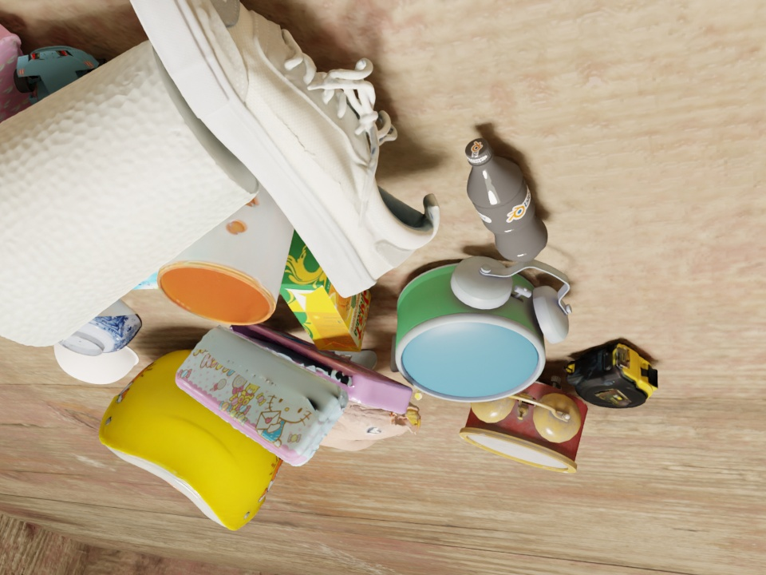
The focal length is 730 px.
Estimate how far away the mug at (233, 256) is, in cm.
51.9
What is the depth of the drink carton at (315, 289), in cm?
61.7
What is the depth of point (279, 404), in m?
0.63
